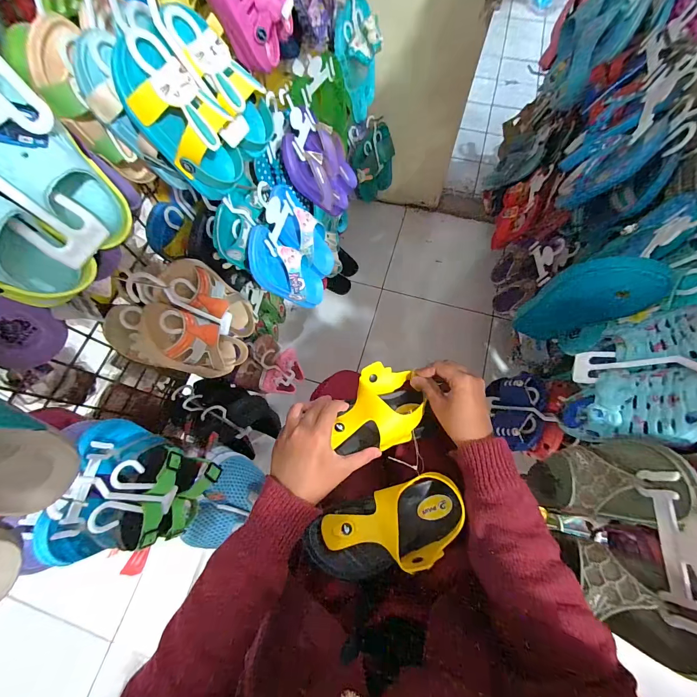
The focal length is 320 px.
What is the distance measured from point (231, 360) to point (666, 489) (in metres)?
0.593

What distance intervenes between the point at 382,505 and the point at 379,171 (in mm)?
1002

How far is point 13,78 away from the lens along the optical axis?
0.186 metres

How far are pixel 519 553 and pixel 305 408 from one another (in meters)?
0.257

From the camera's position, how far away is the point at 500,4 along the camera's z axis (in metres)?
1.739

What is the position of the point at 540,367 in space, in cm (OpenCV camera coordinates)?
(42.0, 4.2, 70.0)

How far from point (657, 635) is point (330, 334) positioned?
97.1cm

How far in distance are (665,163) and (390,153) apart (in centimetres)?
74.4

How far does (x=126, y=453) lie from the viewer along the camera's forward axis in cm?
45.3

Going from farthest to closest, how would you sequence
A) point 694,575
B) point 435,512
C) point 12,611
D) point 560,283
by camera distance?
point 12,611 > point 560,283 > point 435,512 > point 694,575

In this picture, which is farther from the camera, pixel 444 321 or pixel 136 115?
pixel 444 321

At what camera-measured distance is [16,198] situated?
8.04 inches

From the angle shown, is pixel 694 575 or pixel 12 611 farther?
pixel 12 611

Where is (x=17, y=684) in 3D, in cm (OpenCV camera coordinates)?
(-96.6, 97.8, 93.3)

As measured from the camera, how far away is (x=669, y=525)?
10.37 inches

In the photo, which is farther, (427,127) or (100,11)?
(427,127)

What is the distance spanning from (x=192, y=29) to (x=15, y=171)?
21.6cm

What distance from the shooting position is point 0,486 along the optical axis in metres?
0.236

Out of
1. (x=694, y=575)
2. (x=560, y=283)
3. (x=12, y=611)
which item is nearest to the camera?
(x=694, y=575)

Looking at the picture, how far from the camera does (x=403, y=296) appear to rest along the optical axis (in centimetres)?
117.4

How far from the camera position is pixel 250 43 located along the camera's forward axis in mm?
399

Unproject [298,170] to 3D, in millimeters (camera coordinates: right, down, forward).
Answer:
(-87, -308, 556)

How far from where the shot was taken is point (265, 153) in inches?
22.27
